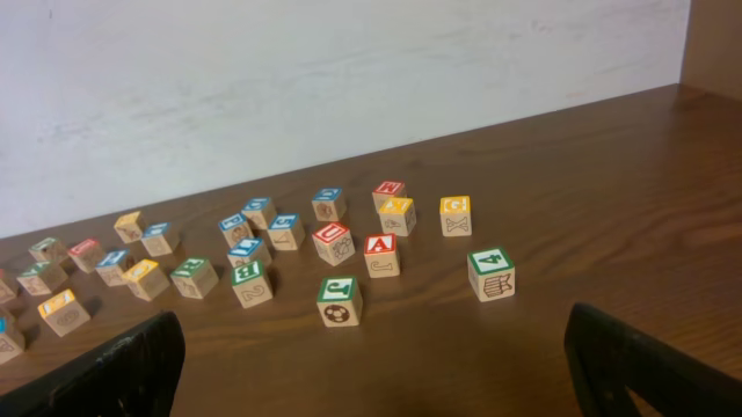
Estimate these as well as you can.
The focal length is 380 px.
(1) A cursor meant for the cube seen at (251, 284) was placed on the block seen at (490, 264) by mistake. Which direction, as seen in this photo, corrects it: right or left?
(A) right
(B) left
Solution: B
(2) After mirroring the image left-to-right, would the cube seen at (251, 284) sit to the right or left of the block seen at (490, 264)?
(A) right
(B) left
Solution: A
